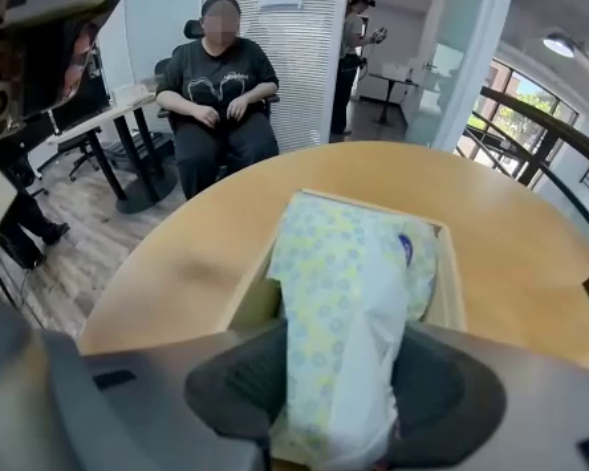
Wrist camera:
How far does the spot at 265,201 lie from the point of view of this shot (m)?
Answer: 0.26 metres.
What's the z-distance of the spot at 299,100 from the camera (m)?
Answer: 1.28 metres.
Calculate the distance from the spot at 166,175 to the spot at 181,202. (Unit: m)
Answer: 0.44 metres.
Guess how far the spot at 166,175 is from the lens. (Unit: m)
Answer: 1.61 metres.
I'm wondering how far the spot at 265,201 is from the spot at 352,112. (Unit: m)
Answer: 3.29 metres.
